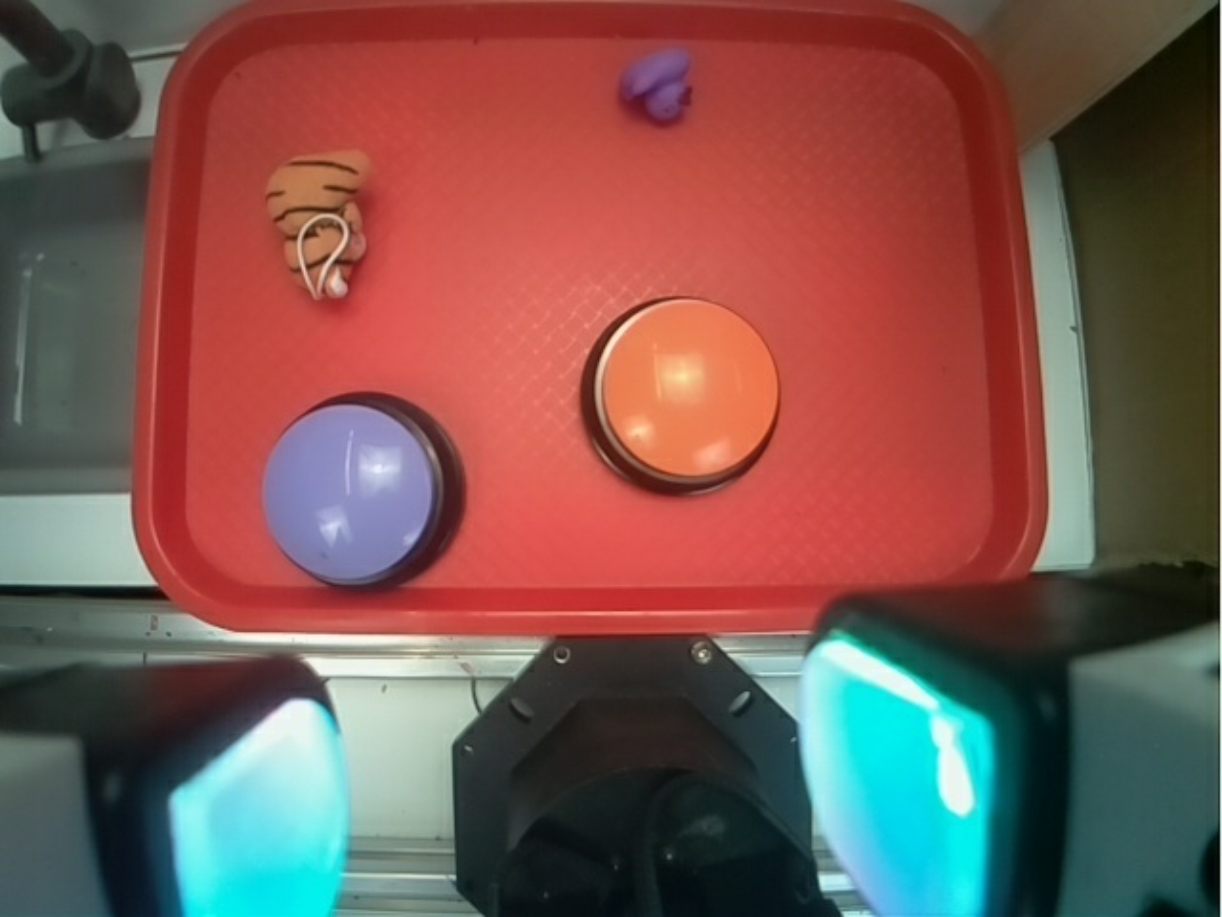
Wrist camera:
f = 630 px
Q1. What's the z-distance of the purple button from the camera?
A1. 9.7 in

Q2. Is the purple button small enough across to fit a 2 in opening? Return a boolean.
A2. false

